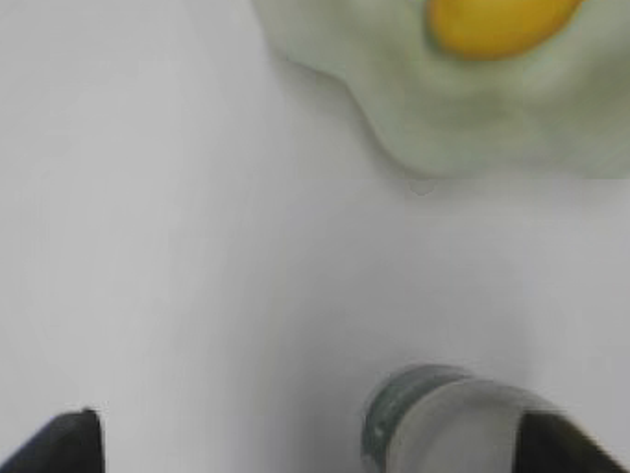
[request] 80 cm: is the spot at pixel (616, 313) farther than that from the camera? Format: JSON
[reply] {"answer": false}
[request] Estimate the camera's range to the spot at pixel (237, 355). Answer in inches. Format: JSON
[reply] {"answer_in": 14.0}
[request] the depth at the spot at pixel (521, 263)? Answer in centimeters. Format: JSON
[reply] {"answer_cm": 36.7}
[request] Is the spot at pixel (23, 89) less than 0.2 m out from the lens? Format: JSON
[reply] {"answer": false}
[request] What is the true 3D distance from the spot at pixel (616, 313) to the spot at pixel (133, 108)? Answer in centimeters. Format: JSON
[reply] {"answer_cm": 20.9}
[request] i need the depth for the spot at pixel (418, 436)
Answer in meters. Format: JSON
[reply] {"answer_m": 0.259}
